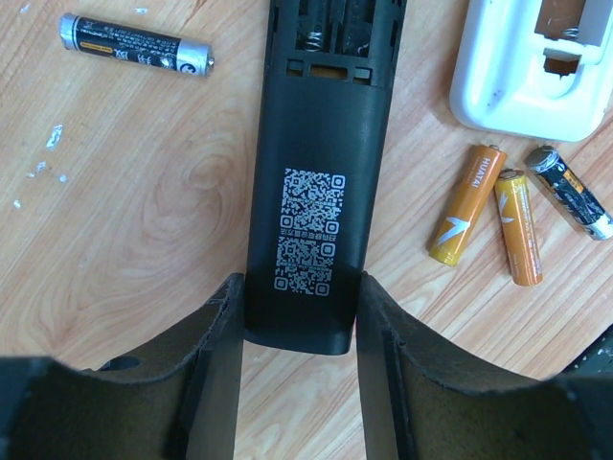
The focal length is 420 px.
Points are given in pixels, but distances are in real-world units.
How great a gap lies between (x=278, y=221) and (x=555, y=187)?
0.098 m

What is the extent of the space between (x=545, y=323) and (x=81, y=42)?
19.4 cm

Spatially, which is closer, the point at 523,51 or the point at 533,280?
the point at 523,51

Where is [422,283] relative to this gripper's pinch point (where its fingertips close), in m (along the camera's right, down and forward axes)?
(0.046, 0.002, 0.010)

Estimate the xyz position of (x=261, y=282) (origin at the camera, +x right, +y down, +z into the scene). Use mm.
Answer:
(-14, 17, 134)

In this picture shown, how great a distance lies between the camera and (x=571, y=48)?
118mm

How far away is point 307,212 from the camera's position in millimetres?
128

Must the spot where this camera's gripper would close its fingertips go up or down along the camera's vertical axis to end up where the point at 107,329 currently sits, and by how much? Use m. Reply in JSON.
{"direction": "down", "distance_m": 0.018}

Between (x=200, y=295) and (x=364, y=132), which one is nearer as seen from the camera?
(x=364, y=132)

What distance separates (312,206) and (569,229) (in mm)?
104

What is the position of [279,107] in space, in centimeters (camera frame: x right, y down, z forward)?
(-0.8, -3.5, 12.1)

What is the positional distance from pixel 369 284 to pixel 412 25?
0.085 meters

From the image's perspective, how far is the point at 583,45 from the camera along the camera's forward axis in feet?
0.390

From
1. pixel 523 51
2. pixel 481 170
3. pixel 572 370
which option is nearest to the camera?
pixel 523 51

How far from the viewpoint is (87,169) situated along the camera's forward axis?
13.7 cm

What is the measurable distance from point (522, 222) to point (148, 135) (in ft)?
0.432

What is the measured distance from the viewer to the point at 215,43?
13.0cm

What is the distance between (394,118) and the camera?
5.55 inches

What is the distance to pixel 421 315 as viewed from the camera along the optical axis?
0.163 meters

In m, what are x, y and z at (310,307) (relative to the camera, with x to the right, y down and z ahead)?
(0.001, 0.021, 0.111)

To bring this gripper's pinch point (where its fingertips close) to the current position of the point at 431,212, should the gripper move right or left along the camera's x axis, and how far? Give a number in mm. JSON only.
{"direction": "right", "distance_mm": 47}

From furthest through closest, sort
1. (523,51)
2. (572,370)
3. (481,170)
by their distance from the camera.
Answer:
(572,370) > (481,170) > (523,51)

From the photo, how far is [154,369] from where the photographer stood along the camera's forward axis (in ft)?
0.216

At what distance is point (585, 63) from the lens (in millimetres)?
120

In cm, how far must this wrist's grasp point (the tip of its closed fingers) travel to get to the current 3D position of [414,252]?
4.4

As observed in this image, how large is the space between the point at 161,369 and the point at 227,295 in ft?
0.184

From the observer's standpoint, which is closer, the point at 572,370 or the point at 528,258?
the point at 528,258
